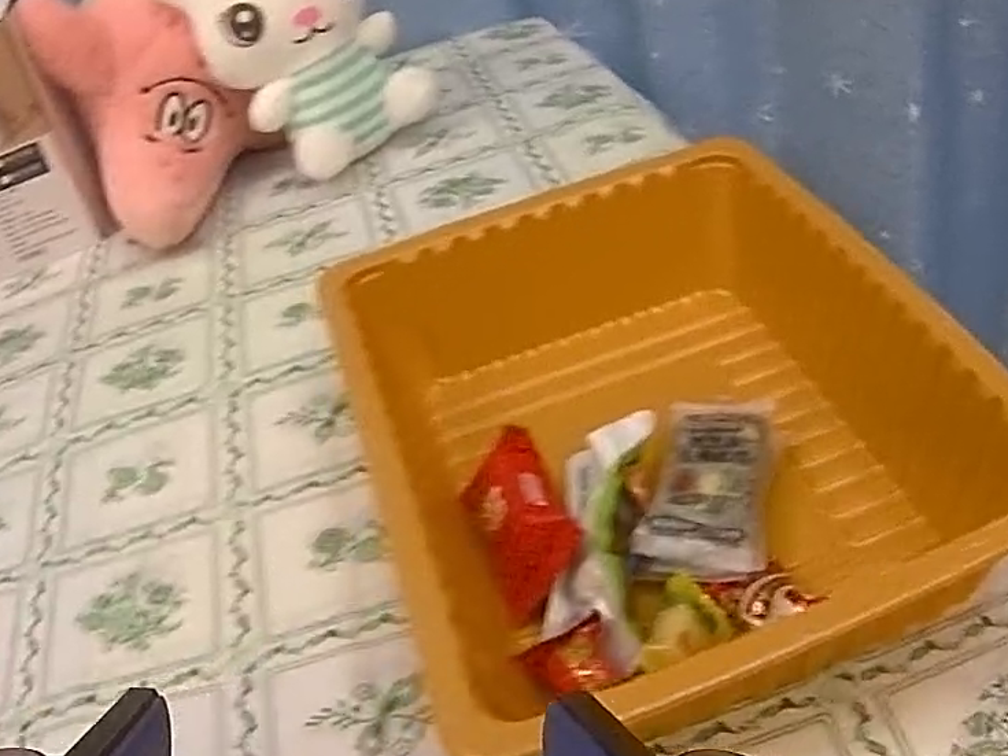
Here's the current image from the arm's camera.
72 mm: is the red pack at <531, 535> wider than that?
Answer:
no
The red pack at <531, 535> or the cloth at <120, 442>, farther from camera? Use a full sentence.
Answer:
As for the red pack at <531, 535> and the cloth at <120, 442>, the farther away is the cloth.
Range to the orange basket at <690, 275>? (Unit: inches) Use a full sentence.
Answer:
In camera coordinates, the orange basket at <690, 275> has a depth of 18.6 in.
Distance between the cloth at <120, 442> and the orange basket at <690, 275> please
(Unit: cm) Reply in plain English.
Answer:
Straight-line distance, the cloth at <120, 442> to the orange basket at <690, 275>: 29.9 cm.
